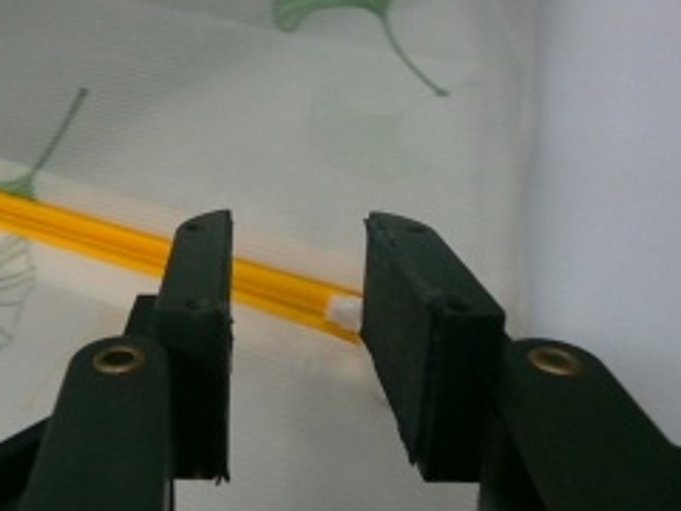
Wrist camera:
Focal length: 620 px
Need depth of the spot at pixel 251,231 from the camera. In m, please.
Roughly 0.175 metres.
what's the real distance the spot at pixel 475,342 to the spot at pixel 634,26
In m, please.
0.185 metres
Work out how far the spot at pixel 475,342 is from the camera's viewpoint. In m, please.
The spot at pixel 475,342 sits about 0.075 metres away.
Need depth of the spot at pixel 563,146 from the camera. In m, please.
Somewhere near 0.193 metres.
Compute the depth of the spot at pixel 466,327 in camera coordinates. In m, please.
The spot at pixel 466,327 sits about 0.074 metres away.
